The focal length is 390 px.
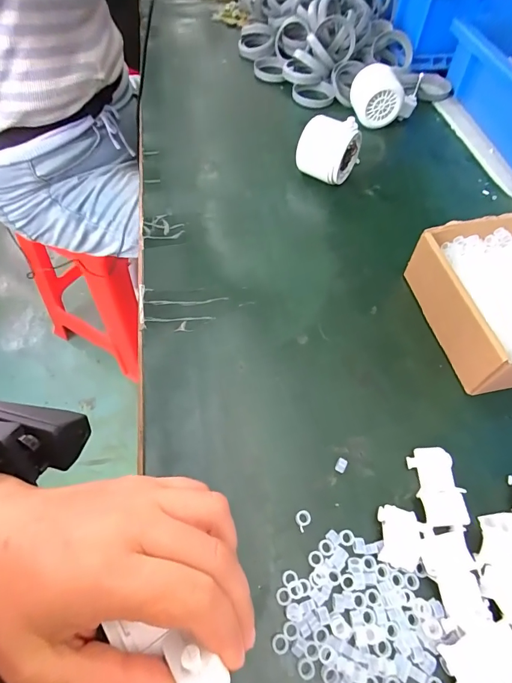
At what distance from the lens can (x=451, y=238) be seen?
13.39 inches

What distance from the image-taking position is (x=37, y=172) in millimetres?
626

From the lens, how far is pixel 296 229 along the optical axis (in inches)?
15.93

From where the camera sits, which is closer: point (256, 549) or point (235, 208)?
point (256, 549)

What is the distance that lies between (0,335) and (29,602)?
127.6cm

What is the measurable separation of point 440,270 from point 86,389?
1.10 meters

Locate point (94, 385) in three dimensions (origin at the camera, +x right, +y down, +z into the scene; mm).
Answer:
(-483, 132, 1173)

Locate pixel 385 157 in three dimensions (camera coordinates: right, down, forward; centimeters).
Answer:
(16.2, -23.1, 49.3)

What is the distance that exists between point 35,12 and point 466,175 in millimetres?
561

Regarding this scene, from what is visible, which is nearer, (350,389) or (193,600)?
(193,600)

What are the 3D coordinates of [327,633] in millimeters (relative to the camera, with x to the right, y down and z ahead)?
(39, 160, 215)

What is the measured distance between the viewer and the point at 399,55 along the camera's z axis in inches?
24.61

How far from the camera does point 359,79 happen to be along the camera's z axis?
508 millimetres

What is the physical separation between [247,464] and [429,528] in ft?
0.40

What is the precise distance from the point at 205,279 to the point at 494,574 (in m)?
0.29

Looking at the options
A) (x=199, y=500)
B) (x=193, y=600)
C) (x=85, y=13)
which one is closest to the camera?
(x=193, y=600)

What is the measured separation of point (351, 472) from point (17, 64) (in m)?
0.64

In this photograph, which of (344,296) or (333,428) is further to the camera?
(344,296)

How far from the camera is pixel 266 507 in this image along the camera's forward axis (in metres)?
0.26

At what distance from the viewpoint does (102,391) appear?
1169mm

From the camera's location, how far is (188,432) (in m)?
0.28

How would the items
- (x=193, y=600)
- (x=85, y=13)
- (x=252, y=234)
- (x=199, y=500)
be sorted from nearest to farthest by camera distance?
(x=193, y=600) < (x=199, y=500) < (x=252, y=234) < (x=85, y=13)

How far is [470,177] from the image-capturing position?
0.46 meters
